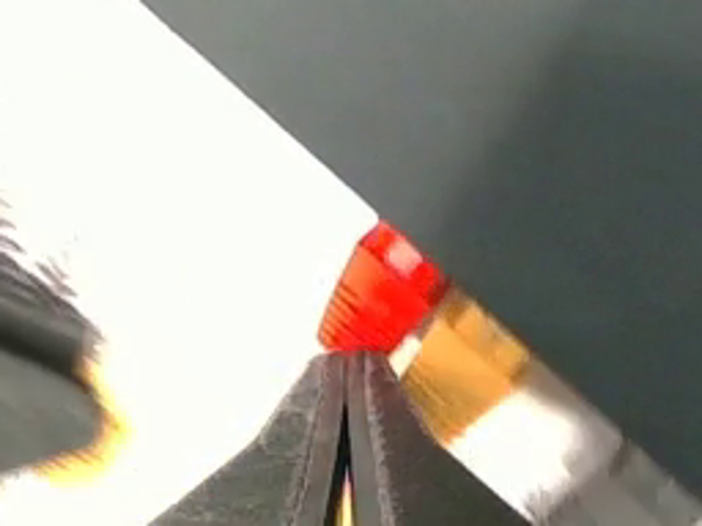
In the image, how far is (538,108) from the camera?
11.0 centimetres

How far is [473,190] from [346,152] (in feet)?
0.052

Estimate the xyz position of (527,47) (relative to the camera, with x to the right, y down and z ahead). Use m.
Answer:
(0.018, -0.022, 0.108)

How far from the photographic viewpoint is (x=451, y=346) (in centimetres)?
13.9

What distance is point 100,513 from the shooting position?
0.744 ft

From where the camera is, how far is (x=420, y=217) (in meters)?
0.123

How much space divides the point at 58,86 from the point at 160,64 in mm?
23

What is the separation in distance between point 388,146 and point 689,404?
0.142ft

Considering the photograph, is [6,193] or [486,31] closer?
[486,31]

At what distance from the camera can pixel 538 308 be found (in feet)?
0.394

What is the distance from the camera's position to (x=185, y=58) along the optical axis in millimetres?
162

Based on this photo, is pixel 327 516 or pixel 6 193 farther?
pixel 6 193

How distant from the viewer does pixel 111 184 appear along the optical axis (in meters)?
0.182

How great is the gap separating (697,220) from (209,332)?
3.93 inches

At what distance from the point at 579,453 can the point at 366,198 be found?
5.1 centimetres

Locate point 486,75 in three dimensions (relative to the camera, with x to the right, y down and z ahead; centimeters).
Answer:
(1.4, -1.9, 11.1)

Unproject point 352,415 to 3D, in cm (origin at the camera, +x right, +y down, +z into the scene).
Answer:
(0.0, 1.7, 11.9)

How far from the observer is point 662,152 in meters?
0.105

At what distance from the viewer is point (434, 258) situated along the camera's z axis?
0.408 ft
